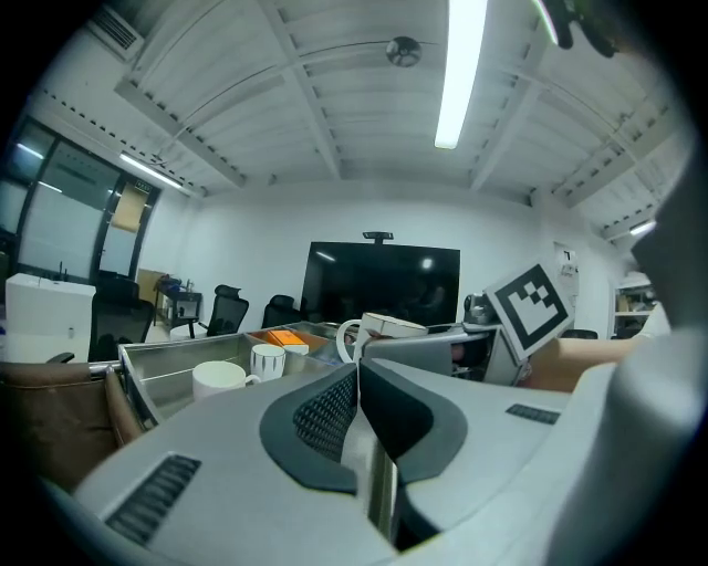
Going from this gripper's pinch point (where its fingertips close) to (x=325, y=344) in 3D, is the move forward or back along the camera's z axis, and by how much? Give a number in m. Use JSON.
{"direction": "forward", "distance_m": 0.438}

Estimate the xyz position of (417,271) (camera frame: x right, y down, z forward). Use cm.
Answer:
(43.2, -7.0, 115.3)

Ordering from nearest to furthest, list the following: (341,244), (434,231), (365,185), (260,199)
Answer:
(341,244), (434,231), (365,185), (260,199)

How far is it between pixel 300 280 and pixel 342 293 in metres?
0.80

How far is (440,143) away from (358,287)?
1.30 m

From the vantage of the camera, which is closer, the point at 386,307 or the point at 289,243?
the point at 386,307

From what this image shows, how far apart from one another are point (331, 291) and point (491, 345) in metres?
1.25

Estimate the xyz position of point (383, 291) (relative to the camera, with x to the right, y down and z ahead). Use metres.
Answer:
(0.191, 0.073, 1.204)

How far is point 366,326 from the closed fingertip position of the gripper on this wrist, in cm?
6.0

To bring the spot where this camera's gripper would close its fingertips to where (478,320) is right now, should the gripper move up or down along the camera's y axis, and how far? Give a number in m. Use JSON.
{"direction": "up", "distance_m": 0.020}

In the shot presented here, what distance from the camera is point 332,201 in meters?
1.95

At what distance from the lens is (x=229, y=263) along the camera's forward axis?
6.889ft

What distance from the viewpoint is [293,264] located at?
191.4 centimetres

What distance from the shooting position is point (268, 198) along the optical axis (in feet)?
7.05

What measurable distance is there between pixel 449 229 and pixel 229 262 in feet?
9.64

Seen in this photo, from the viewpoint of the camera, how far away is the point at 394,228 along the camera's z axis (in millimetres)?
1772

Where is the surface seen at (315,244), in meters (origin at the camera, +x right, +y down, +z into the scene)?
(-0.361, -0.319, 1.422)

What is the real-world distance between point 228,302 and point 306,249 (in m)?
1.11

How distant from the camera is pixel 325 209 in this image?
1949mm

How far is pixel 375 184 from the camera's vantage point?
1.89m

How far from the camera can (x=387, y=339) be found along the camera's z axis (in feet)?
0.46

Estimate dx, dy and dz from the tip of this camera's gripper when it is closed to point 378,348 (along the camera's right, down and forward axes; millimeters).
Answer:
(10, 3, 24)

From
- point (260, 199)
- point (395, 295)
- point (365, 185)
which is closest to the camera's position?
point (395, 295)

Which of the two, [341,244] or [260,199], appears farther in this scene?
[260,199]

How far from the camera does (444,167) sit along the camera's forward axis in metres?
1.64

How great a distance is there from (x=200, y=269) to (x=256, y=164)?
1.92 metres

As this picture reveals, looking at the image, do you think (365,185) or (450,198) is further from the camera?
(365,185)
